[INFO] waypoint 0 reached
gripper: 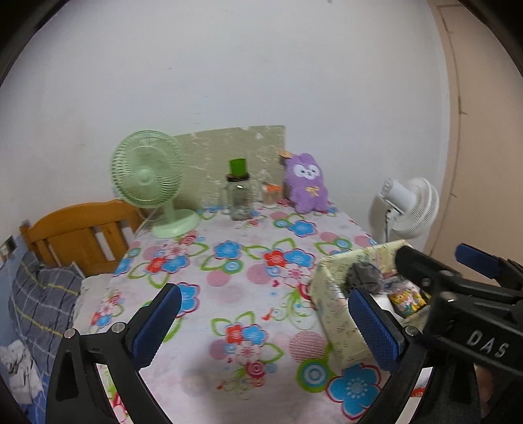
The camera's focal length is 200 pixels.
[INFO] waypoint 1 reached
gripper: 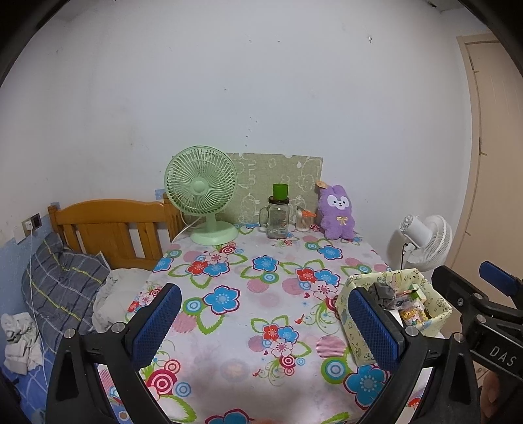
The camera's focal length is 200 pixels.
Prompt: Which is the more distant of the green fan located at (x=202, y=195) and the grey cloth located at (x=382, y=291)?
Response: the green fan

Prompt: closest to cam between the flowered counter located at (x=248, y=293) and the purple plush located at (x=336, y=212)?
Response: the flowered counter

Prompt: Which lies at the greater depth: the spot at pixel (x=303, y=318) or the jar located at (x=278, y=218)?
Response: the jar located at (x=278, y=218)

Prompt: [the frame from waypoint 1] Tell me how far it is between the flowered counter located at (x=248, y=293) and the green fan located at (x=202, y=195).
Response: 292 millimetres

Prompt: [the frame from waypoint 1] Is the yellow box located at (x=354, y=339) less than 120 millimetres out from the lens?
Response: no

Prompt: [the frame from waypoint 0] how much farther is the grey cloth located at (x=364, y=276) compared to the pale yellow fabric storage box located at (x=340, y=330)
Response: 52 millimetres

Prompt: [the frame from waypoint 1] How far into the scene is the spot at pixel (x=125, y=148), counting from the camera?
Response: 656 millimetres

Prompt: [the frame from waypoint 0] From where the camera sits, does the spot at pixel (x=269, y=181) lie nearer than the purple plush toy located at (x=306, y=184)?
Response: no

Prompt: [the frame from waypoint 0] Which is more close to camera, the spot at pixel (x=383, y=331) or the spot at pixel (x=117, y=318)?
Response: the spot at pixel (x=383, y=331)

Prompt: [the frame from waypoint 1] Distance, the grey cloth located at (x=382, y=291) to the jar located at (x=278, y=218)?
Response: 426 millimetres

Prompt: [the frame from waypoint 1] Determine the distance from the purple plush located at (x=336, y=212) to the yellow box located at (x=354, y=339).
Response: 498 millimetres

